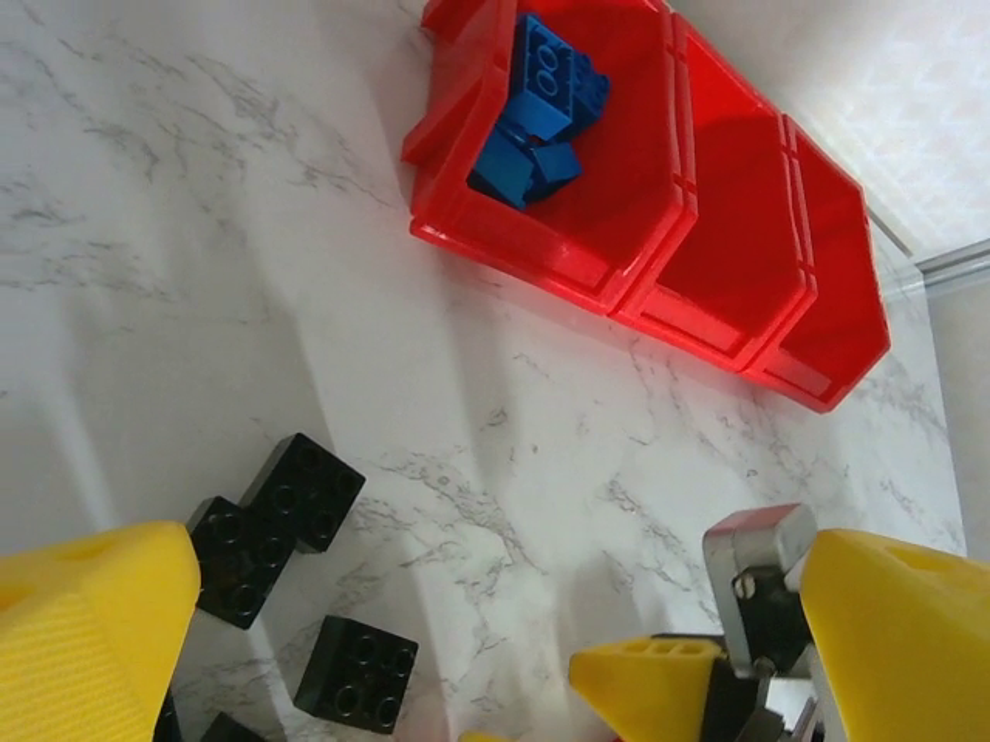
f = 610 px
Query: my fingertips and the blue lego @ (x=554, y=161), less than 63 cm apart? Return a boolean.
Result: true
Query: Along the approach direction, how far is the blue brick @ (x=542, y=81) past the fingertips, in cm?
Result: approximately 26 cm
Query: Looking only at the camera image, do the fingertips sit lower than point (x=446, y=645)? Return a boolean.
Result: false
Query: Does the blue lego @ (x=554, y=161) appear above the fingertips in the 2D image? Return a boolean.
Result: true
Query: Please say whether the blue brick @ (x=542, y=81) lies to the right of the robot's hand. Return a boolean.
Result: true
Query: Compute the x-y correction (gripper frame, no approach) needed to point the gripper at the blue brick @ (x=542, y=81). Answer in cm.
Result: 2 cm right, 5 cm up
